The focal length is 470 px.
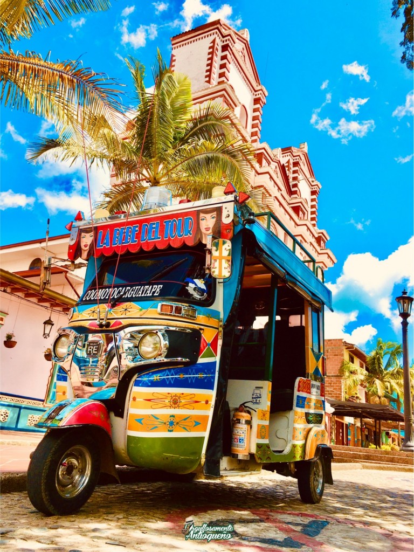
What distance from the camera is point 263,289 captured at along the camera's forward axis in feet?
24.5

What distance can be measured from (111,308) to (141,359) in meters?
0.80

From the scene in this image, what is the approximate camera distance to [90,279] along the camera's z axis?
5992 mm

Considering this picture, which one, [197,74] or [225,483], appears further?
[197,74]

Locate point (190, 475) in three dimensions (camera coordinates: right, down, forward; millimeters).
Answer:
(-232, 2812, 6625)

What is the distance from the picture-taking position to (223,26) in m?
25.6

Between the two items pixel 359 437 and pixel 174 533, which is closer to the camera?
pixel 174 533

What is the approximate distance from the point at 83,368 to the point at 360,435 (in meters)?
43.1

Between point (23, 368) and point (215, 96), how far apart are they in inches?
611

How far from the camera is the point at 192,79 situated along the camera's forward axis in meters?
25.2

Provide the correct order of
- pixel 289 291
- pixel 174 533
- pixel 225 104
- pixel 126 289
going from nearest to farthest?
1. pixel 174 533
2. pixel 126 289
3. pixel 289 291
4. pixel 225 104

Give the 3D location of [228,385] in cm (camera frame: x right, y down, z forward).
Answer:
(27, 137, 590)

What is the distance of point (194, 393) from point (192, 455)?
0.58m

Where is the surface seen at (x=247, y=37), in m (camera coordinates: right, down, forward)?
(2.36, -13.99, 27.53)

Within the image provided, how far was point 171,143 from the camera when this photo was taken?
1338 centimetres

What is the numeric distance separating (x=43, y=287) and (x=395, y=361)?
41.3 metres

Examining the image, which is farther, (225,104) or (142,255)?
(225,104)

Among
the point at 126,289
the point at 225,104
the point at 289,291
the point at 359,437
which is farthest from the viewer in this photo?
the point at 359,437

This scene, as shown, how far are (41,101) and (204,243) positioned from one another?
4839mm

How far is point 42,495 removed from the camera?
386cm

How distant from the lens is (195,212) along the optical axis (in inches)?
205

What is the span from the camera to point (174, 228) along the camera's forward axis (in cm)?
528

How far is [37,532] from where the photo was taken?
3.68 m
